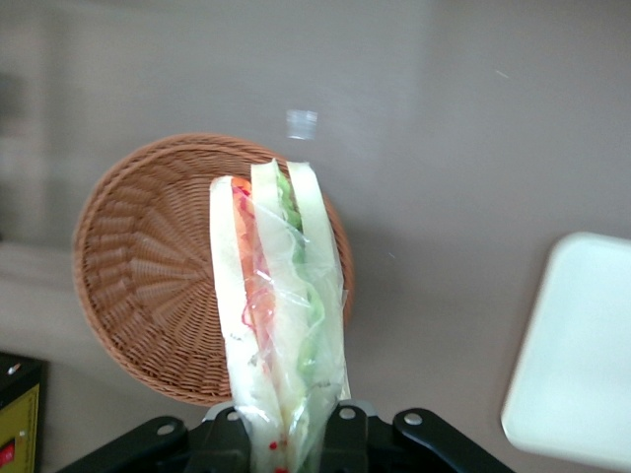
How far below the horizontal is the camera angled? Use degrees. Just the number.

80

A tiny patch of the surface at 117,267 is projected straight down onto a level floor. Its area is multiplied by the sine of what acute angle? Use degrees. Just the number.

31

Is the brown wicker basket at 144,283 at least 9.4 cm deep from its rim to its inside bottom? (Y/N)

N

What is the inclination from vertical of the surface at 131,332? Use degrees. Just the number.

28

